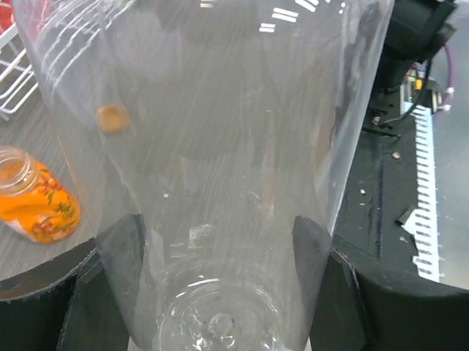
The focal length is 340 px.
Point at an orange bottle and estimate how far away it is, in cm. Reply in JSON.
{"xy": [27, 197], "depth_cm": 29.0}
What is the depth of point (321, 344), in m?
0.106
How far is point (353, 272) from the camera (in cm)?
8.4
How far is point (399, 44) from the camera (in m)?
0.398
